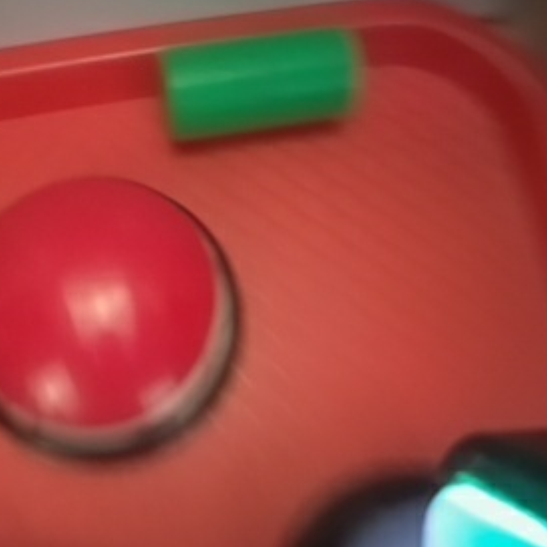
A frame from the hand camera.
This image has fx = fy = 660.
Compare the depth of the red button and the green cylinder. Which is farther? Answer in a sentence.
Comparing how far the red button and the green cylinder are from the camera, the farther is the green cylinder.
The green cylinder: how wide? (in mm) Answer in a sentence.
To fit around the green cylinder, the fingers should spread 29 mm.
Next: overall length of the green cylinder. (in mm) Answer in a sentence.
In the real world, the longest dimension of the green cylinder is about 61 mm.
